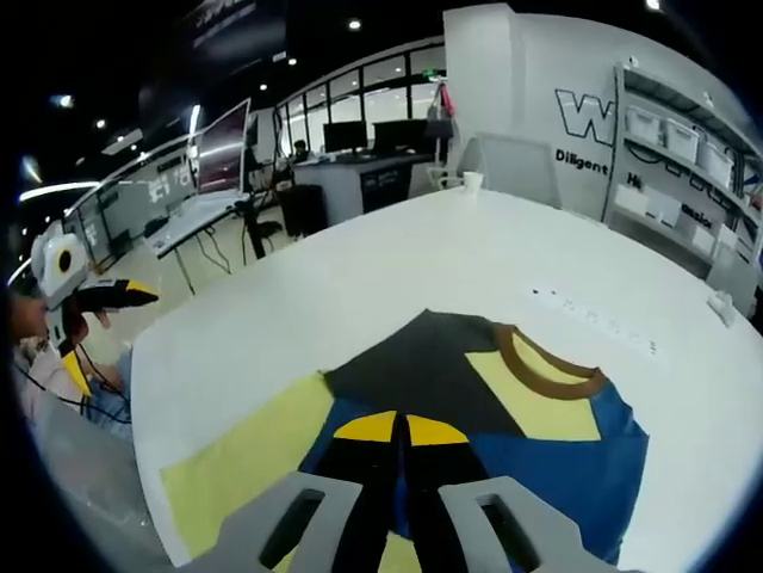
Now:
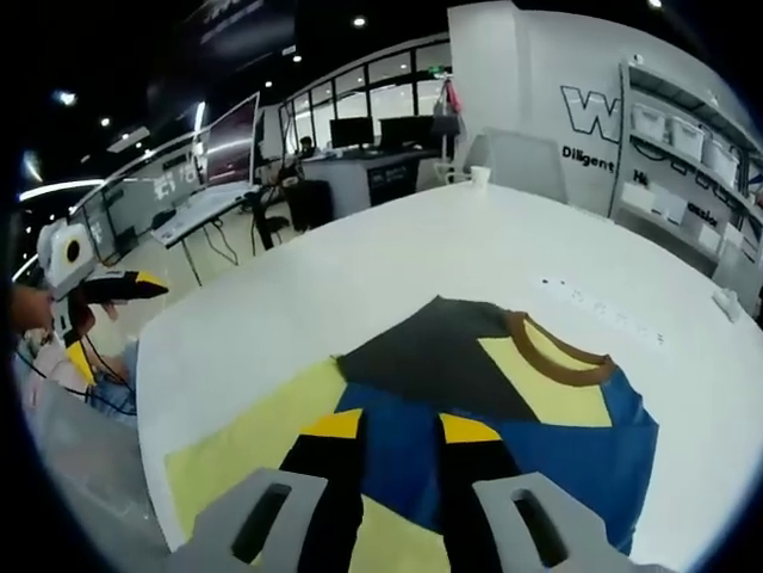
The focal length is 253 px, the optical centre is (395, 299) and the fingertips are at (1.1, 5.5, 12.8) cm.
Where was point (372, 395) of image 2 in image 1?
[361, 411]
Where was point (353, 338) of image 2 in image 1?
[342, 352]
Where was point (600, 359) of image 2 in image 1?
[589, 372]
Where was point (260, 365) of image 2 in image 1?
[252, 378]
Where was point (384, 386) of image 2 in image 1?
[374, 401]
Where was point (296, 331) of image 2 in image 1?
[286, 344]
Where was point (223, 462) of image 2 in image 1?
[219, 472]
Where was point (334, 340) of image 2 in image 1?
[324, 353]
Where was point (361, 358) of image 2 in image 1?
[353, 370]
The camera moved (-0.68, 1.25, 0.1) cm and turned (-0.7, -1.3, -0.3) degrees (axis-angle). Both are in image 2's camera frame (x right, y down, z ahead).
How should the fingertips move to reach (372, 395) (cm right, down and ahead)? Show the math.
Match in image 1: (361, 411)
Lens distortion: too large to triangulate
Depth by eye: about 21.4 cm
Right of the camera: about -2.0 cm
Down from the camera: about 8.6 cm
Offset = (right, down, depth) - fingertips = (-2.0, 8.6, 21.4) - (1.1, 5.5, 12.8) = (-3.1, 3.1, 8.6) cm
Between the fingers? no
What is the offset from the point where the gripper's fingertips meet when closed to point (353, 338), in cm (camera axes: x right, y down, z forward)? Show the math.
Match in image 1: (342, 352)
Lens distortion: too large to triangulate
Depth by eye: about 28.1 cm
Right of the camera: about -4.8 cm
Down from the camera: about 4.4 cm
Offset = (right, down, depth) - fingertips = (-4.8, 4.4, 28.1) - (1.1, 5.5, 12.8) = (-5.9, -1.1, 15.3) cm
Between the fingers? no
